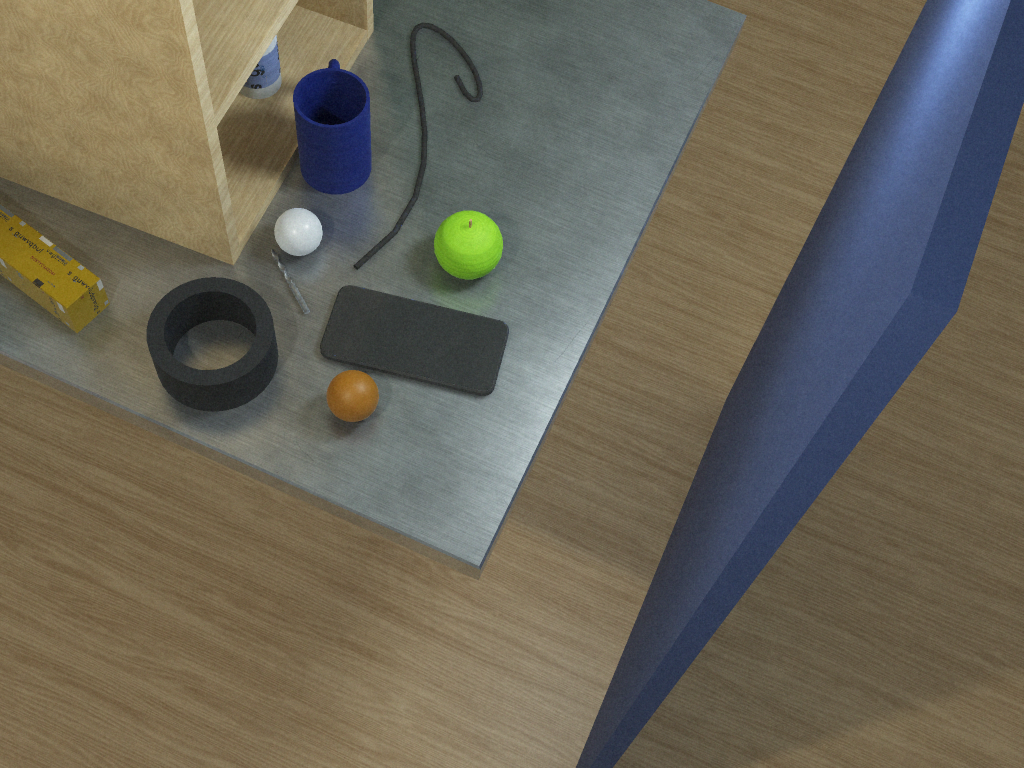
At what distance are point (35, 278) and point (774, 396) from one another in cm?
62.4

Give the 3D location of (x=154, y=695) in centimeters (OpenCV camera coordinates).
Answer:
(-48.4, 42.1, 173.1)

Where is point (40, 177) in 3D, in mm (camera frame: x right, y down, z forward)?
(-424, -186, 1151)

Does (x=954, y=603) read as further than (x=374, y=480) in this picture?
Yes

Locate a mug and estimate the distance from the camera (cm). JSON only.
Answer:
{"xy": [338, 146], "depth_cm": 113.8}

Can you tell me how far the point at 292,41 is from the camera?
126.4cm

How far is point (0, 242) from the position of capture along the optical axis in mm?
1097

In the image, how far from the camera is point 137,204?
112.7 centimetres

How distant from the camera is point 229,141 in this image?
1.201 m

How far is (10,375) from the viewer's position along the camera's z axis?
1.934 m

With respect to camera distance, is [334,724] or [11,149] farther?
[334,724]

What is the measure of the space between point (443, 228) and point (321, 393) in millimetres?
182

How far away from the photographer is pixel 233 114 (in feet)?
3.991

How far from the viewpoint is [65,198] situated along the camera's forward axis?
116.7 centimetres

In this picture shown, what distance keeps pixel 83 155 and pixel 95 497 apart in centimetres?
87.9

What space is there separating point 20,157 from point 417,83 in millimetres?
378

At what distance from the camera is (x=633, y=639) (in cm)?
165.1

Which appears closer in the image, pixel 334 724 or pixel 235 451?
pixel 235 451
